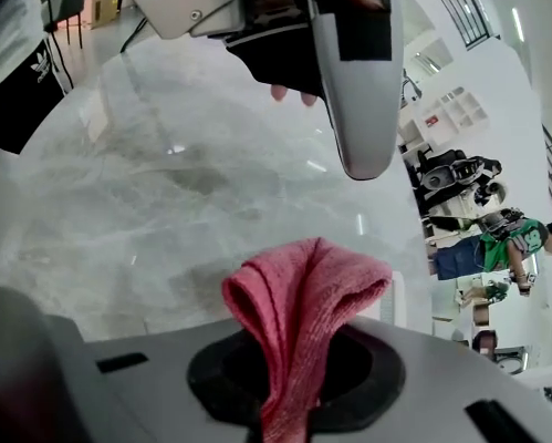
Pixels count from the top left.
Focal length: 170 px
- Does the surface at (259,163) appear closer to the camera than the surface at (250,95) in this picture? (Y/N)
- Y
- Does the surface at (261,122) appear closer to the camera than the surface at (415,156) in this picture? (Y/N)
- Y
- Taking 30 centimetres as the threshold, is the surface at (402,286) beyond it from the camera? (Y/N)
- N
- What's the z-distance of the surface at (301,196) from the camera? Reply in plain English.
- The camera is 18.5 centimetres from the surface at (301,196).
- How far away from the viewer does the surface at (183,129) sit? Reply in plain English.
- Approximately 14.9 centimetres.
- Not the pixel distance, the real one: how far is the surface at (183,129) from the surface at (261,122)? Reply in plain English.
- Best guess: 9.4 centimetres.
